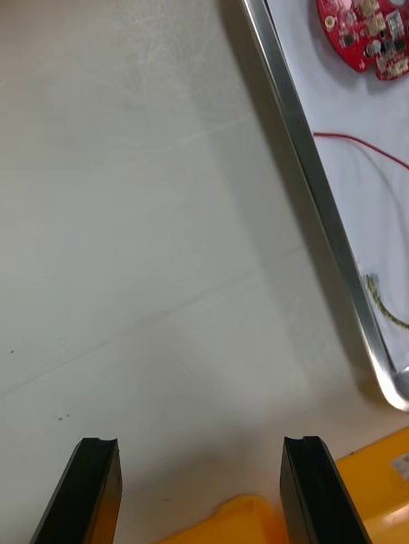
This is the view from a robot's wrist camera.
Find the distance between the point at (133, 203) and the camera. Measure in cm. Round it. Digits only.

23

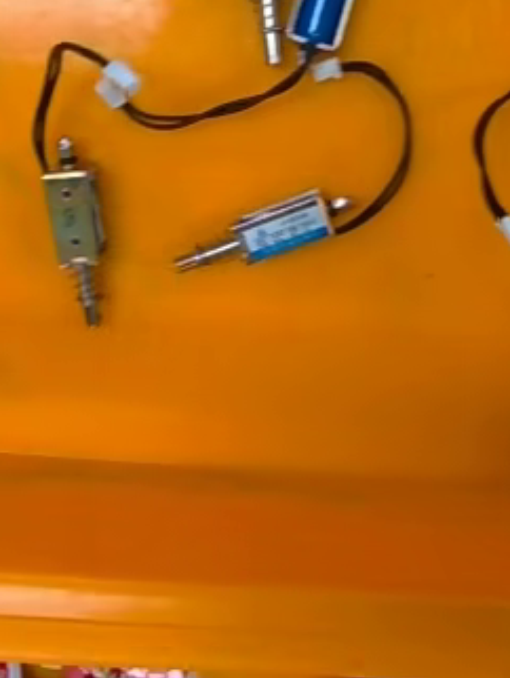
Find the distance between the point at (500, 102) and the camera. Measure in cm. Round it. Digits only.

26

